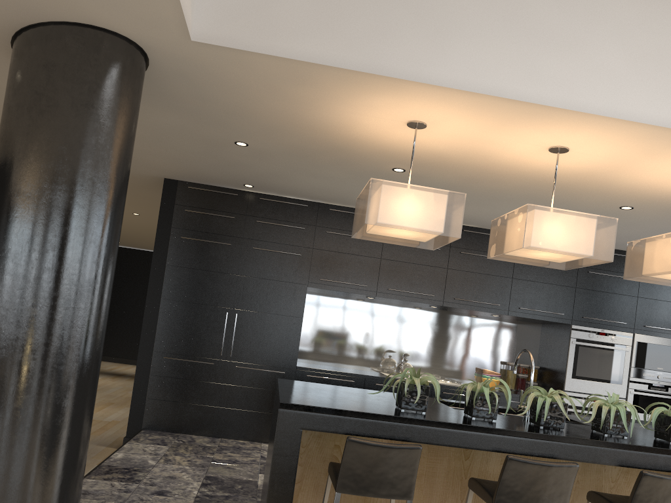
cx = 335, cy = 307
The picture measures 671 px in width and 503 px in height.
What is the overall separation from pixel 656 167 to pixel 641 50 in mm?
887

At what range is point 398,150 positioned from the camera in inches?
157

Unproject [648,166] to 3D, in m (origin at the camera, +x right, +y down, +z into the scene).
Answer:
(1.98, -0.89, 3.66)

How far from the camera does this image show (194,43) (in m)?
2.82

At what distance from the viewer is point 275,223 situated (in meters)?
5.87

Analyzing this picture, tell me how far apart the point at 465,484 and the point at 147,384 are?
11.5 ft

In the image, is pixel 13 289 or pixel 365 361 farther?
pixel 365 361

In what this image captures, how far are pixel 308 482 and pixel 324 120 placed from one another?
220 centimetres

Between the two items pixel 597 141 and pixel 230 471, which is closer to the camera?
pixel 597 141

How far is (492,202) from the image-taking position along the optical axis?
506 cm

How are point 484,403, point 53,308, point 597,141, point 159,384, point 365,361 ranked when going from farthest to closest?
point 365,361
point 159,384
point 597,141
point 484,403
point 53,308

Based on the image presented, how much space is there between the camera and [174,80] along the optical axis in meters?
3.30

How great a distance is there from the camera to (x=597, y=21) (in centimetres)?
302

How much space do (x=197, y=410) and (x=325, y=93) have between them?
363 cm

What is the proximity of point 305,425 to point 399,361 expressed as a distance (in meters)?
4.01

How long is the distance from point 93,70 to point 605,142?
2.80m

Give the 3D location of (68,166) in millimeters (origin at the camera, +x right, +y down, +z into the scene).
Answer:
(-1270, -667, 2751)

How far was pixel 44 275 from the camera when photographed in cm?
273

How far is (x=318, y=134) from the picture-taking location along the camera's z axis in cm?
390

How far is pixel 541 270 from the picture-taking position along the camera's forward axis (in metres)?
6.19

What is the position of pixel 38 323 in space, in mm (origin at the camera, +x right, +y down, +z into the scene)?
(-1396, 80, 2718)

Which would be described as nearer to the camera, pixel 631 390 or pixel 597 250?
pixel 597 250

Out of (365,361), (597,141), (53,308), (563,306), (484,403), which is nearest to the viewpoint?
(53,308)
